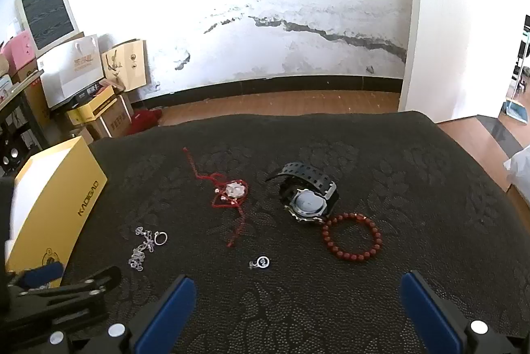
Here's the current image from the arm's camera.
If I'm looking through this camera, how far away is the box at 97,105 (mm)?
989 mm
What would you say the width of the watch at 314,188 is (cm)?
7.4 cm
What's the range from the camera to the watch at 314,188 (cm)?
25.2 cm
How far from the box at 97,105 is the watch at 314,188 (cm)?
149.2 cm
